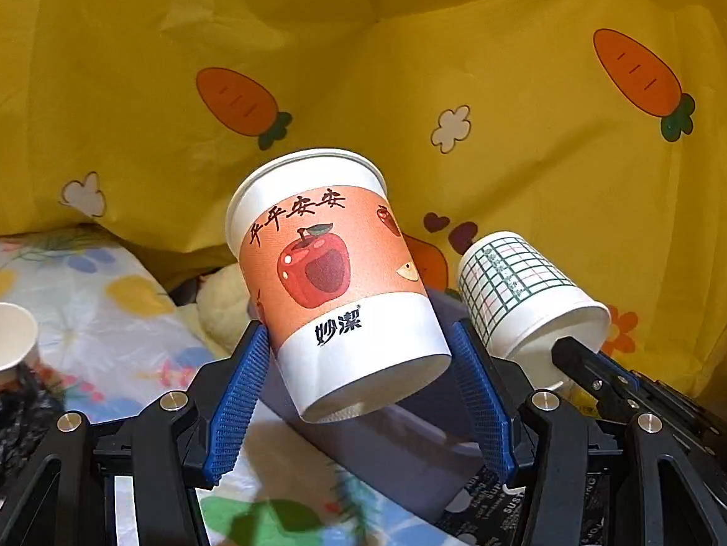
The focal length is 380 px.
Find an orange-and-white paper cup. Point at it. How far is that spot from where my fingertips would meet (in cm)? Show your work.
Where the fingertips would meet: at (359, 334), depth ≈ 13.1 cm
Orange-and-white paper cup: at (332, 278), depth ≈ 10.7 cm
Forward = object depth - fingertip depth = 10.7 - 13.1 = -2.4 cm
Right of the fingertips ≈ -0.8 cm
Down from the fingertips ≈ -2.3 cm
Total distance = sqrt(forward^2 + right^2 + down^2) = sqrt((-2.4)^2 + (-0.8)^2 + (-2.3)^2) = 3.4 cm
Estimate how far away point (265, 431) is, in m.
0.259
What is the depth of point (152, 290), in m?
0.362
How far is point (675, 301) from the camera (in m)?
0.341
